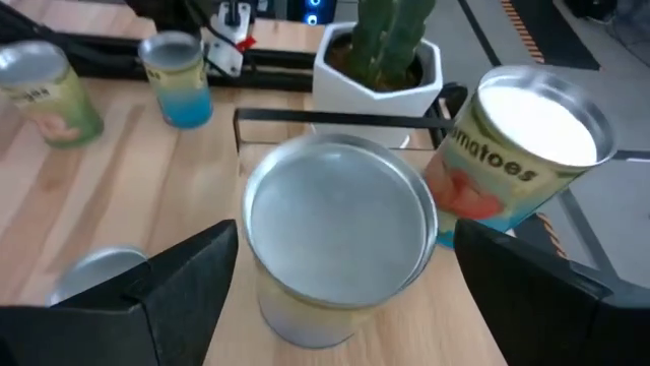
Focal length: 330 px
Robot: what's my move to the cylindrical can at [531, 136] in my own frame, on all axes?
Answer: Right 85mm, then up 22mm, then forward 53mm
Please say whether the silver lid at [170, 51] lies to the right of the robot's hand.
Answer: No
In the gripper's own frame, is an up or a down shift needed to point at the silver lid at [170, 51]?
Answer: Up
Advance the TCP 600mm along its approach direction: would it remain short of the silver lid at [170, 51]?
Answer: No
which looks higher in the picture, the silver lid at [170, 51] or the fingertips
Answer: The silver lid at [170, 51]
